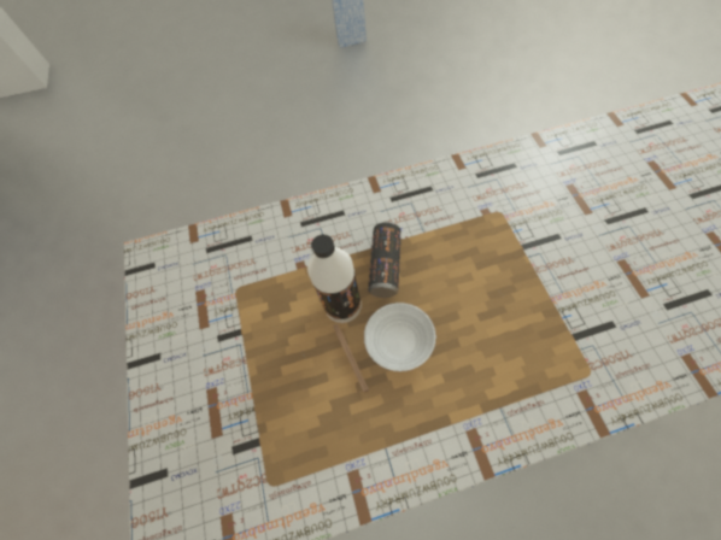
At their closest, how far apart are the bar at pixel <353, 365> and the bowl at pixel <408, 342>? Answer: ~31 mm.
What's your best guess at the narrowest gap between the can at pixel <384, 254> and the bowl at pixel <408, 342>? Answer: ~21 mm.
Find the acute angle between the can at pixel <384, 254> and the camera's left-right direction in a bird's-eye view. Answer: ~85°.
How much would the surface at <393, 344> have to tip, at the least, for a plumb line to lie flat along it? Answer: ~90°.
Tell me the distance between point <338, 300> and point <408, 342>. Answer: ~146 mm.
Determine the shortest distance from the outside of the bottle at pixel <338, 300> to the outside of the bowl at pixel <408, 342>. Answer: ~31 mm.
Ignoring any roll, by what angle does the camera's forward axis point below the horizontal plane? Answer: ~61°.
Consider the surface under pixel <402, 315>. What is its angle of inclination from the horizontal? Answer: ~41°.
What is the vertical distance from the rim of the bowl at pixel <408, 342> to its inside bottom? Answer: ~28 mm.
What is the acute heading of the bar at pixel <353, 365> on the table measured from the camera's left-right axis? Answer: ~65°.
